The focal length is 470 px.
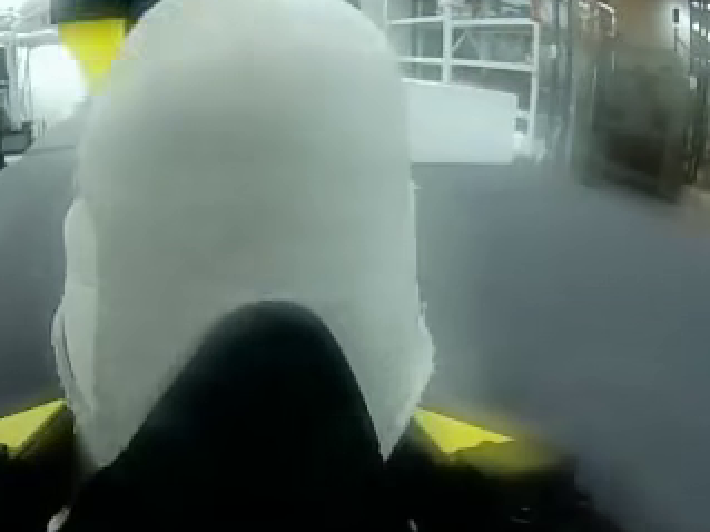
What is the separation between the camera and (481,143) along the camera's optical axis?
0.603 meters

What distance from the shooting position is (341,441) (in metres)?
0.070

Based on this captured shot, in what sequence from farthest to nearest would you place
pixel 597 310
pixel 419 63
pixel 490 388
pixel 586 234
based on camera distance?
pixel 419 63 → pixel 586 234 → pixel 597 310 → pixel 490 388

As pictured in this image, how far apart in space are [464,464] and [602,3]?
4.048 metres

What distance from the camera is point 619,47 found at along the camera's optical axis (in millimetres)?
3185

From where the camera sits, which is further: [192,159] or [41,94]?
[41,94]

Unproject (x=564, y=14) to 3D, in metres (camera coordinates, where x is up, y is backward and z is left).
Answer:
(1.831, -2.984, -1.724)

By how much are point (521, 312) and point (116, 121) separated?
0.211 m

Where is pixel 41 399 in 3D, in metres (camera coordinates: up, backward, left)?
(-0.048, -0.131, 0.105)

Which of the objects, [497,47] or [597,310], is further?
[497,47]

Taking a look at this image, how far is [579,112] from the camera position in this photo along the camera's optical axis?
3327 millimetres

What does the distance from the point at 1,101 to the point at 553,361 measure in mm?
4180

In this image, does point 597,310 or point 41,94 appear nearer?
point 597,310

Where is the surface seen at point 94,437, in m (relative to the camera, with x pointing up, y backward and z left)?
(-0.034, -0.075, 0.048)

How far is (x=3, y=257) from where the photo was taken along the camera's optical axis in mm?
226

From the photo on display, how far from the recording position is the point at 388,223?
0.270 feet

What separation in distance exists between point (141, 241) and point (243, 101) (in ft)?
0.091

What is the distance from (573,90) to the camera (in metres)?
3.217

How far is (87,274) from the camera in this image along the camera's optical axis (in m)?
0.070

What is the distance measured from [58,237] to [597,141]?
414.3cm

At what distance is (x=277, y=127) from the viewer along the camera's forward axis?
0.229 feet

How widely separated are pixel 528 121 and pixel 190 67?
3.812m

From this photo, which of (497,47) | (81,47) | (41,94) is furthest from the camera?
(497,47)
